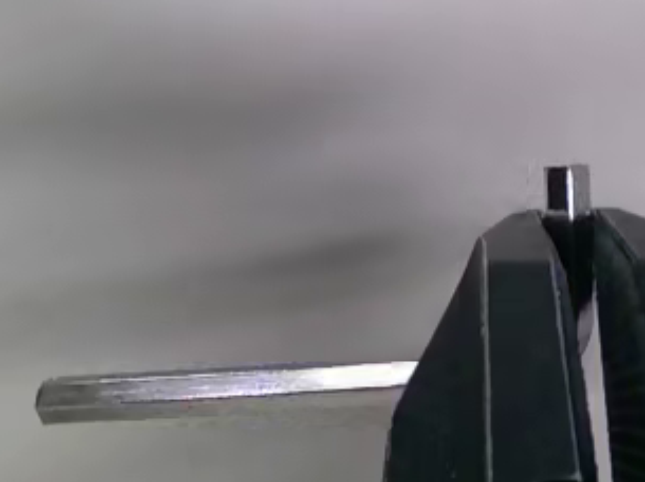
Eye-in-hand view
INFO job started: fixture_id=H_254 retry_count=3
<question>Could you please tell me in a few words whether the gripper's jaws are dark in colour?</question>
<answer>Yes, they're dark.</answer>
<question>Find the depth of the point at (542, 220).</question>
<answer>9.4 centimetres</answer>
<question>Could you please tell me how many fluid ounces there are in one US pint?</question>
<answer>16 US fluid ounces</answer>
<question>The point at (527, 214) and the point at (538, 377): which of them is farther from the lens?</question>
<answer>the point at (527, 214)</answer>
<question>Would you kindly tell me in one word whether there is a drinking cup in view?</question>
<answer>No</answer>
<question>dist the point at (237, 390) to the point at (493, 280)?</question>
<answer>3.3 centimetres</answer>
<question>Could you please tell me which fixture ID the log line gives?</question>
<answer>H_254</answer>
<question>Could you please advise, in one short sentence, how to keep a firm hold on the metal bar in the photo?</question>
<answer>Grip it across its flat sides so that it doesn't twist or slip.</answer>
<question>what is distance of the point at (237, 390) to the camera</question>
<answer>9.4 centimetres</answer>
